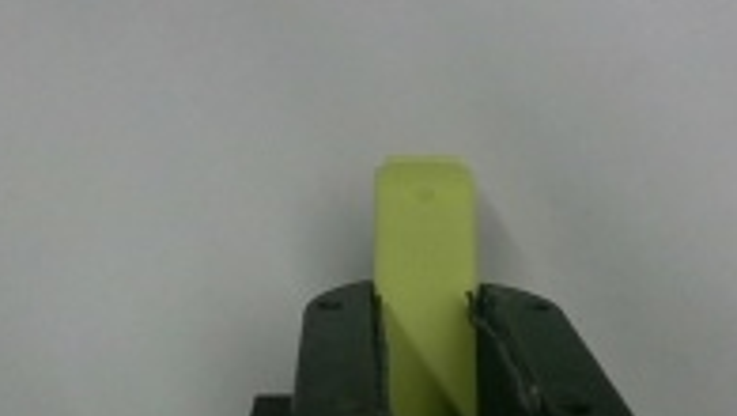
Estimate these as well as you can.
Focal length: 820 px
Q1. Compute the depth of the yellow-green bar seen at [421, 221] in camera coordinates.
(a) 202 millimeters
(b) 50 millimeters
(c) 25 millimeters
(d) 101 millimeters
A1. d

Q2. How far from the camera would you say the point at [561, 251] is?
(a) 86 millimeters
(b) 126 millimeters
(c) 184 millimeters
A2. b

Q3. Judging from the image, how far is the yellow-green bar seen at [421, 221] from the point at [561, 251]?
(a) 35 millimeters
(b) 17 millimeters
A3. a

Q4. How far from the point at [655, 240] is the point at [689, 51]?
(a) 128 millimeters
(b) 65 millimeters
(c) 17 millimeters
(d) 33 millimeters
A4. d

